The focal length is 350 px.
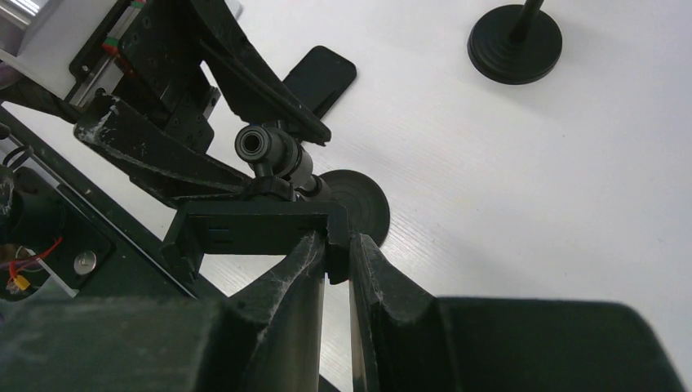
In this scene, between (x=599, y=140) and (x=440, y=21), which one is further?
(x=440, y=21)

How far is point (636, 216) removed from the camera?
0.376 metres

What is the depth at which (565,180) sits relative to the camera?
396 mm

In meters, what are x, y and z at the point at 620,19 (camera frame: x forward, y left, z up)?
(0.443, -0.353, 0.223)

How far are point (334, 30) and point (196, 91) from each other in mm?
326

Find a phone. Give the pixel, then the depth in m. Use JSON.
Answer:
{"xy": [322, 77], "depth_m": 0.462}

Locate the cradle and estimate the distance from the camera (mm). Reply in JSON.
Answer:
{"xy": [246, 229], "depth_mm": 144}

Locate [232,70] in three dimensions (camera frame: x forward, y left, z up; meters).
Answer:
(0.197, 0.062, 0.069)

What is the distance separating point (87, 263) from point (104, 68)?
0.378 meters

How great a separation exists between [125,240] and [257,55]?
14.18 inches

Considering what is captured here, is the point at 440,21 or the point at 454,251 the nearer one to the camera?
the point at 454,251

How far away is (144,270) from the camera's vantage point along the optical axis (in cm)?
42.9

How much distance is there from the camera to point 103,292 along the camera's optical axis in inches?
16.70

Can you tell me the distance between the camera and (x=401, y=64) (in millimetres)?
463

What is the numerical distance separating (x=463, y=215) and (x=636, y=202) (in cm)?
18.5

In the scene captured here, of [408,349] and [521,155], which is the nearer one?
[408,349]

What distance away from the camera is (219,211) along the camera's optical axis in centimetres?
14.0

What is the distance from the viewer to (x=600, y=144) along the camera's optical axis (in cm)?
40.3

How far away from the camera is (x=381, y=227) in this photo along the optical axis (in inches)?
15.50
